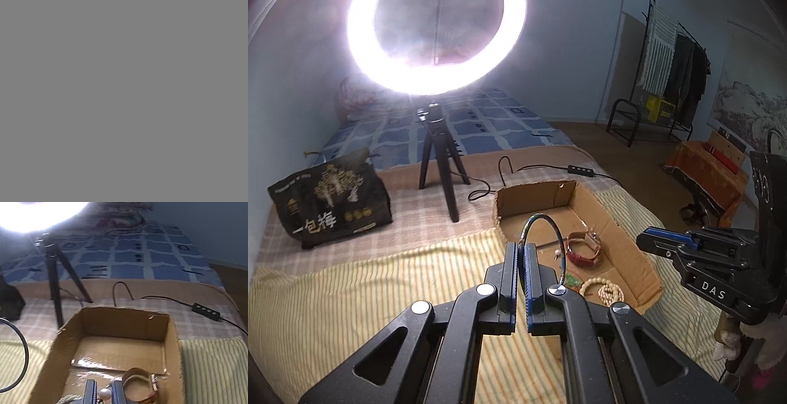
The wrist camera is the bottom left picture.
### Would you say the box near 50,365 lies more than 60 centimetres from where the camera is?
No

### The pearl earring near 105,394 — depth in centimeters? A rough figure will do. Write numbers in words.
Twenty-three centimetres

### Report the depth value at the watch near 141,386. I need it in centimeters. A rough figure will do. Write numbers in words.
Twenty-six centimetres

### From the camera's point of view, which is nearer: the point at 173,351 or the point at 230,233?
The point at 173,351

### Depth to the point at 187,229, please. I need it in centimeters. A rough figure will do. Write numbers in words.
One hundred forty-eight centimetres

